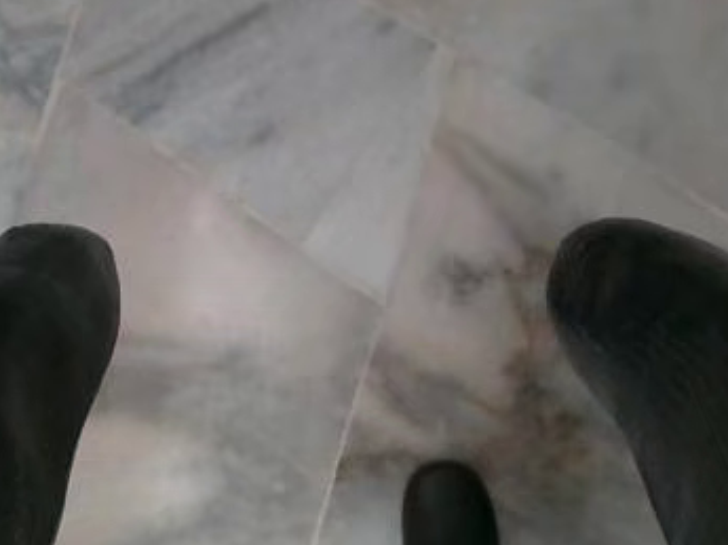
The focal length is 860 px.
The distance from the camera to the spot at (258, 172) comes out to 69.7 centimetres.
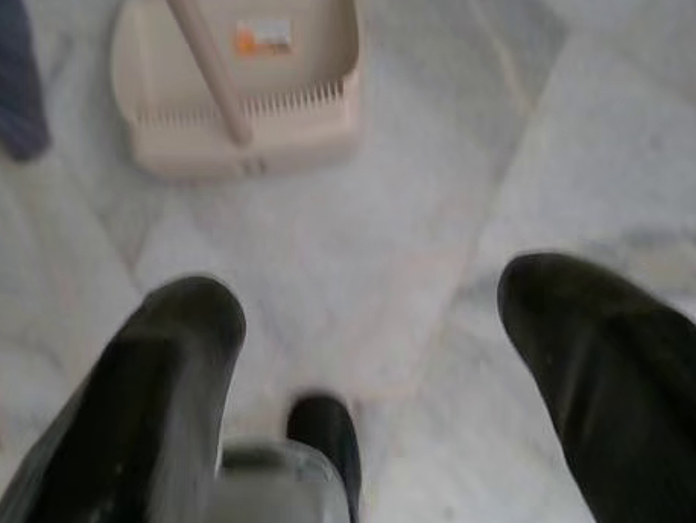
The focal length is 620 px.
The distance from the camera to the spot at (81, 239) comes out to 67.9 centimetres.
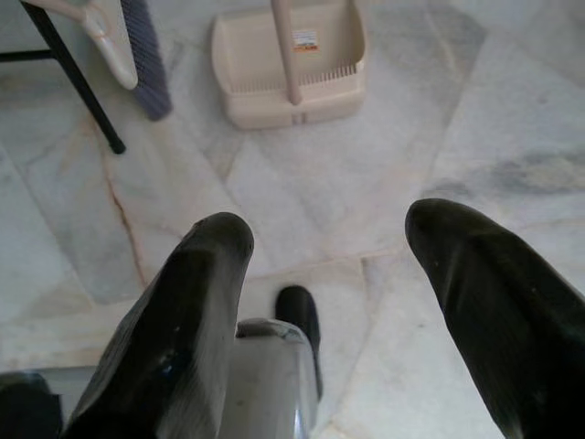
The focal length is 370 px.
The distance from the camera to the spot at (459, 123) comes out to 66.5 centimetres.
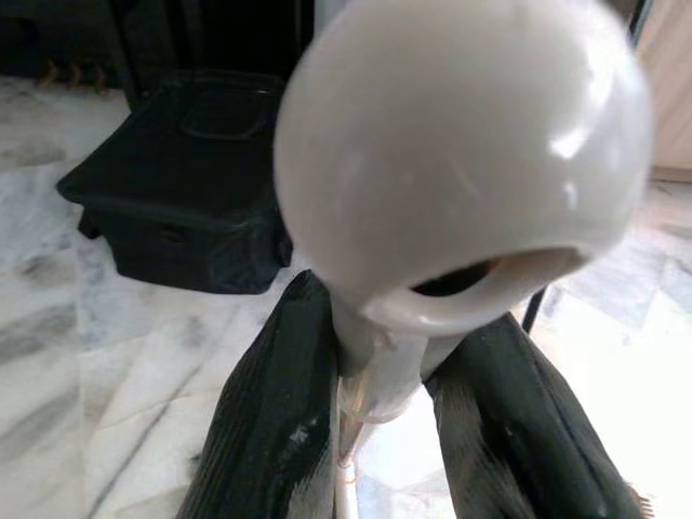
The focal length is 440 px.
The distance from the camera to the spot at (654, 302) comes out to 106.0 centimetres.
